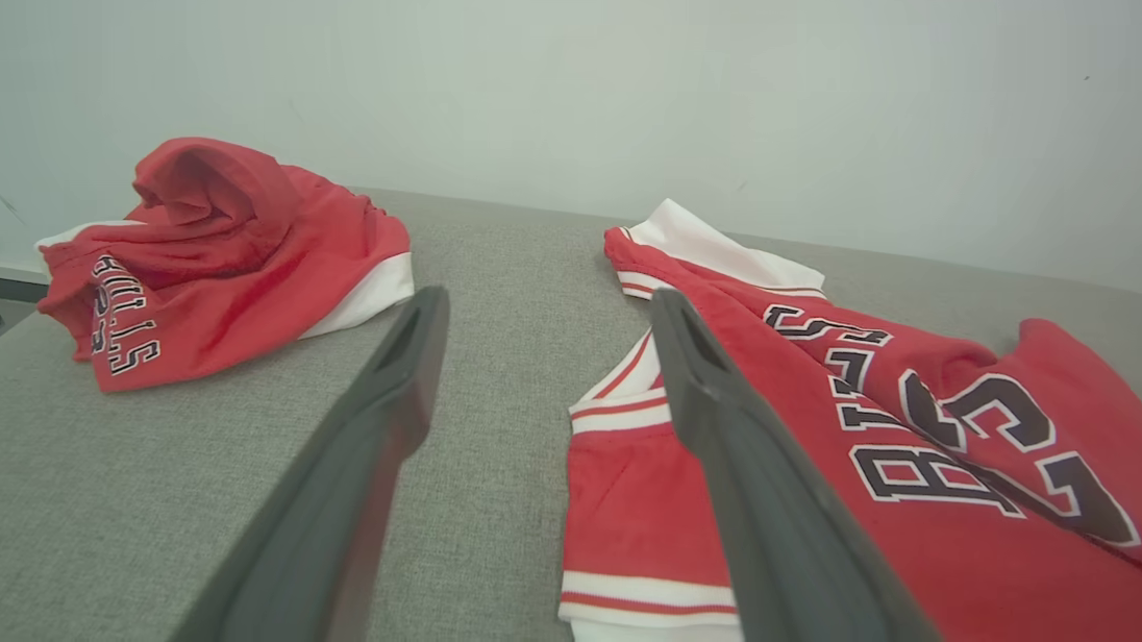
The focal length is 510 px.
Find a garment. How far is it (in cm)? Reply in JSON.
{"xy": [254, 260], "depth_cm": 28.3}
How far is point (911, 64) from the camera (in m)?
0.585
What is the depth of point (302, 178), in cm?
37.4
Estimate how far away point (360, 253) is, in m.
0.320
